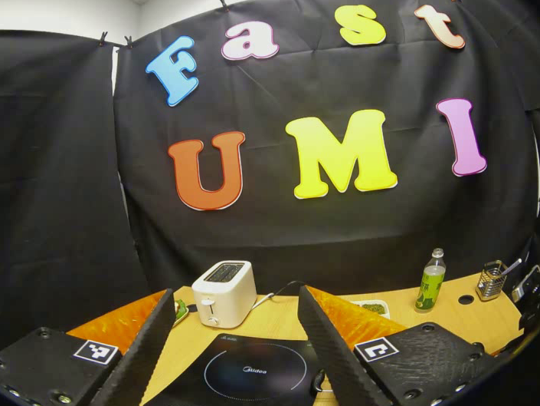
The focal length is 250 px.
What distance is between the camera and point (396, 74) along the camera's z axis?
2.301 ft

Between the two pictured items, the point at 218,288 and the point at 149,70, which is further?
the point at 149,70

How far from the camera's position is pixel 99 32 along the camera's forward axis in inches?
32.81

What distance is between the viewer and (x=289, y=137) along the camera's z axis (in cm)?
81.1

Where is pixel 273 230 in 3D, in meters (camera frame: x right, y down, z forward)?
(0.015, 0.110, 0.852)

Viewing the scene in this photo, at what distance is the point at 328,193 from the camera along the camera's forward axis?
31.59 inches

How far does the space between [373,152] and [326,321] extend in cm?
76.8

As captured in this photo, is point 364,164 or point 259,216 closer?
point 364,164

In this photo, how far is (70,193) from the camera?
2.314ft

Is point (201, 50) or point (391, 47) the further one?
point (201, 50)

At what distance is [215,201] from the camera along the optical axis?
34.67 inches

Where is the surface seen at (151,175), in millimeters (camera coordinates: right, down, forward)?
(-486, -125, 915)

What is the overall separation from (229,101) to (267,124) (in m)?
0.187

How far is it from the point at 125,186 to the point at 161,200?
213 millimetres

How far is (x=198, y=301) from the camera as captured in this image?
0.590 m

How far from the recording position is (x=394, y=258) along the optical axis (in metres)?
0.774

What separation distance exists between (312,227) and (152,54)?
3.677ft

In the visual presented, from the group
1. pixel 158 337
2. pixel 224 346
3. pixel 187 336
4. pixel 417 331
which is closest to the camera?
pixel 417 331

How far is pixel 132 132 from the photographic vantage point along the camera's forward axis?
3.007 feet

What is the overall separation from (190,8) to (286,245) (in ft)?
5.391

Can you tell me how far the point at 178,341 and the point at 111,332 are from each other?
60.0cm

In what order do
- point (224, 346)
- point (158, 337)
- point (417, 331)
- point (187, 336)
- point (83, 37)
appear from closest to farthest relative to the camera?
point (417, 331) → point (158, 337) → point (224, 346) → point (187, 336) → point (83, 37)

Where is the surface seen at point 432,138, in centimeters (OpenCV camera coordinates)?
(57.2, -23.5, 68.6)
